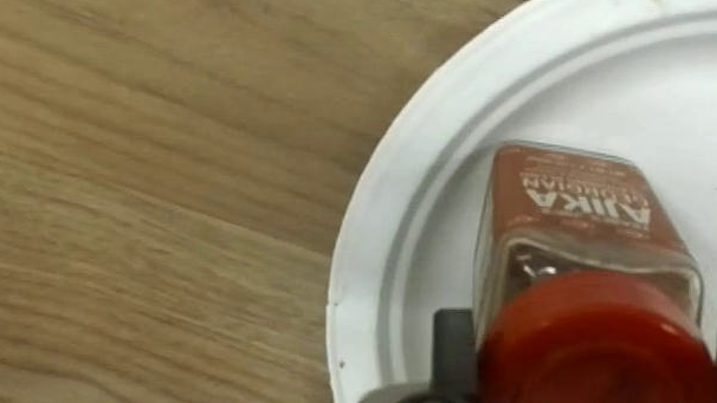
- distance from camera to the surface at x=34, y=294: 0.289 m
- depth of the surface at x=170, y=40: 0.254 m
- Euclidean distance the surface at x=502, y=350 to the surface at x=101, y=194: 0.164 m
- the surface at x=502, y=350 range from camera: 0.148 m
- which nearer the surface at x=379, y=274 or the surface at x=240, y=357: the surface at x=379, y=274
- viewer distance to the surface at x=101, y=194: 0.273 m
